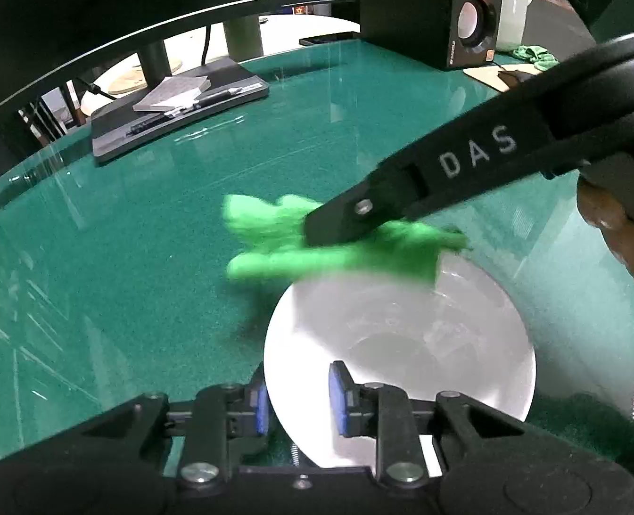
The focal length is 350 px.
Q: Please determine how far apart the spot at pixel x=522, y=23 and the spot at pixel x=116, y=230 are. (Unit: millimetres) No need to be exact. Say it as you would aloud.
A: Seven hundred seventy-three millimetres.
Q: depth of the spot at pixel x=116, y=230
(Unit: millimetres) No need to be exact. Say it as you would aloud.
A: Two hundred fifty-three millimetres.
Q: Please determine how far apart the spot at pixel x=52, y=238 and the spot at pixel x=23, y=208 are. (Unit: millimetres) No need to be exact. Say it as you would aloud.
A: One hundred nine millimetres.
